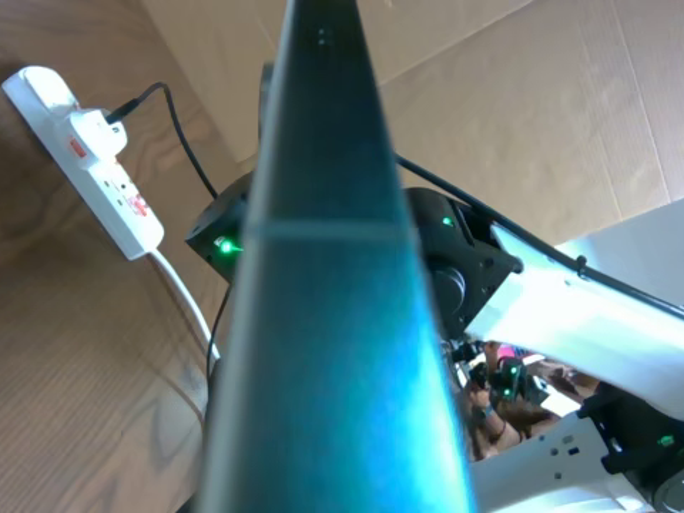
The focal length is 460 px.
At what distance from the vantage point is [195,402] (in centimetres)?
48.4

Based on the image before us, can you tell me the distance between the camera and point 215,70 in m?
0.811

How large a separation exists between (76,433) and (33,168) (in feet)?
0.787

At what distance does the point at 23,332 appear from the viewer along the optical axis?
330 millimetres

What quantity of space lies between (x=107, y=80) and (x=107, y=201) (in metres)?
0.225

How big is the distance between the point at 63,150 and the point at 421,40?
57.9cm

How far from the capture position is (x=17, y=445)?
11.59 inches

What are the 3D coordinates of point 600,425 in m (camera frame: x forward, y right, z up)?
(0.370, 0.198, -0.130)

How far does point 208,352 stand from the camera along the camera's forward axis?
49.8cm

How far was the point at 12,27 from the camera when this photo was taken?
0.449m

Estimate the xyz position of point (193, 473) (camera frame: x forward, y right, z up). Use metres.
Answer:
(0.438, -0.145, -0.212)

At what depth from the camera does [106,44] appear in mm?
607

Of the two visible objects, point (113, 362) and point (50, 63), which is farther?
point (50, 63)

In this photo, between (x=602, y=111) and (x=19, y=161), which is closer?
(x=19, y=161)

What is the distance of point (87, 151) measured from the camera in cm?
41.1

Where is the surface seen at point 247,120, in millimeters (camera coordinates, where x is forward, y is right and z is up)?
(843, -176, 251)

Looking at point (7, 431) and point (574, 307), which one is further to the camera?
point (7, 431)

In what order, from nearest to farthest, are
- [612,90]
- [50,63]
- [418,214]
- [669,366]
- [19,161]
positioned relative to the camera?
[418,214] < [669,366] < [19,161] < [50,63] < [612,90]

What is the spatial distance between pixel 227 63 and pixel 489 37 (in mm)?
440

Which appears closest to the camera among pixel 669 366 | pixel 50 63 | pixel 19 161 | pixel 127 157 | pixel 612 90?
pixel 669 366

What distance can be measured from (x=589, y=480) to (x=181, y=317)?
415mm

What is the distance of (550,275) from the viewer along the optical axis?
0.254 metres

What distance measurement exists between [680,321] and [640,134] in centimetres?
61.7
